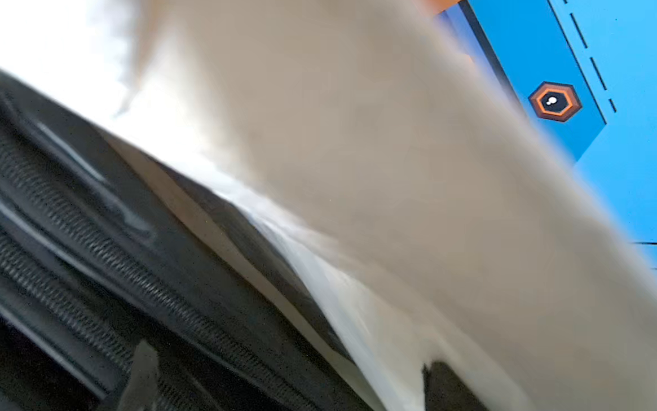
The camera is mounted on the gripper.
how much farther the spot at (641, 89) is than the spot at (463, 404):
286 mm
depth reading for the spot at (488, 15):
403 mm
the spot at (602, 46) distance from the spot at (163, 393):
437 mm
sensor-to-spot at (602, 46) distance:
366 mm
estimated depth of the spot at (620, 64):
369 mm
